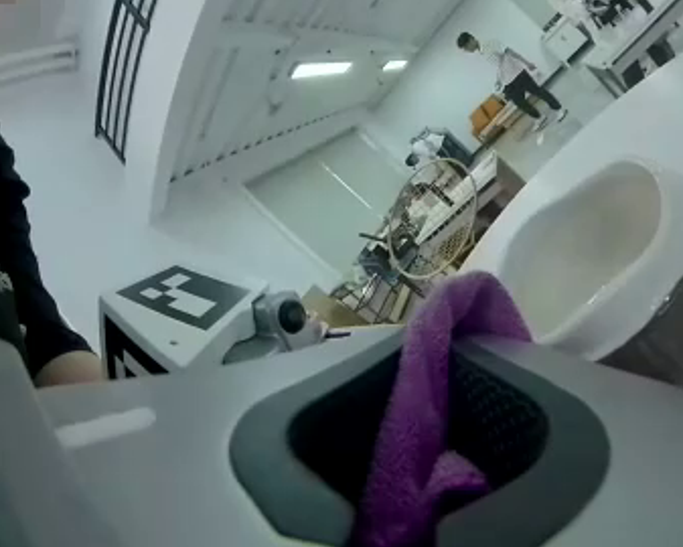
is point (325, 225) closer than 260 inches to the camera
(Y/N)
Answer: Y
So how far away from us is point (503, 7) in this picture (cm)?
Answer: I'd say 396.8 centimetres.
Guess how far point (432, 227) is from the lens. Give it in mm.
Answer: Somewhere near 1762 millimetres.
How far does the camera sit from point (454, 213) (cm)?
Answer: Looks like 155.8 centimetres.
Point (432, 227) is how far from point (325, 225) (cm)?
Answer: About 326.6 centimetres, straight-line.
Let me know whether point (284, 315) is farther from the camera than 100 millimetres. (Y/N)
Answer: Y
